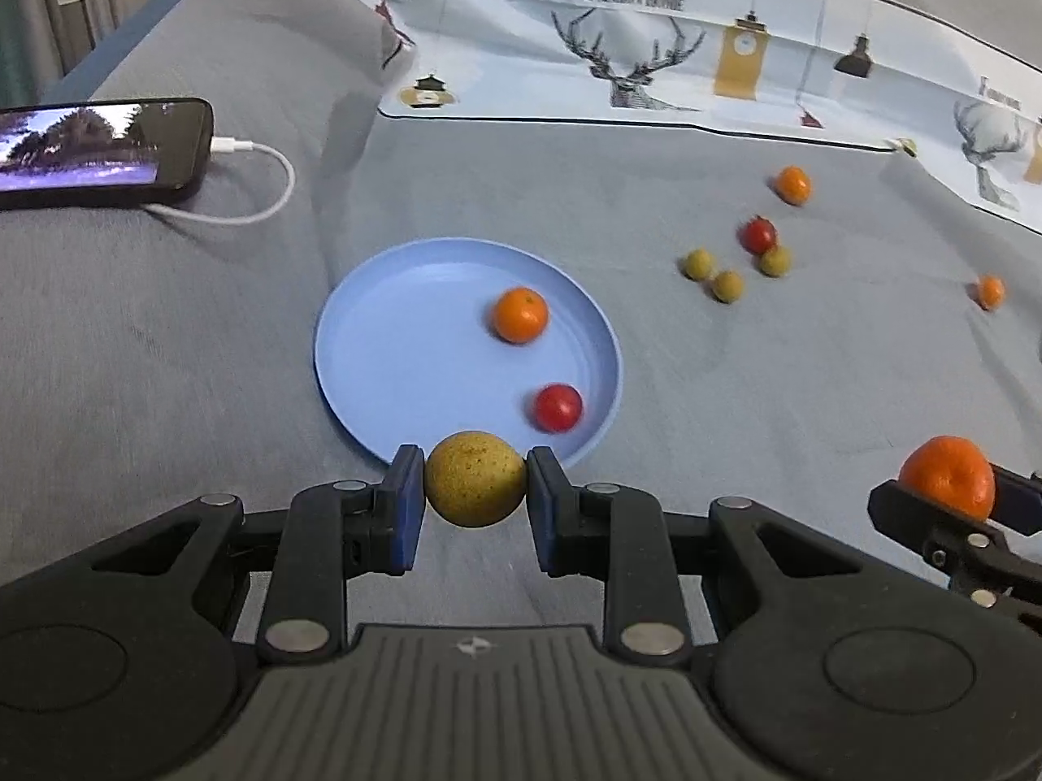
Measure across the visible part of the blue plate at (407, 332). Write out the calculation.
Actual span ≈ 19.8 cm
Opposite edges: (314, 348), (619, 351)
Span in pixels = √((619 − 314)² + (351 − 348)²) = 305 px
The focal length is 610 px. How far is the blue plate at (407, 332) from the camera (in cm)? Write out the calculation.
Depth = focal length × actual span / span in pixels = 610 × 19.8 / 305 = 39.6 cm
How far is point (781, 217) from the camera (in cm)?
55.5
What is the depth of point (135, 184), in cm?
24.3
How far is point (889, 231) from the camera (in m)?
0.561
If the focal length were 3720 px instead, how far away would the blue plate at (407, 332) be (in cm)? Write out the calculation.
Depth = focal length × actual span / span in pixels = 3720 × 19.8 / 305 = 241.5 cm
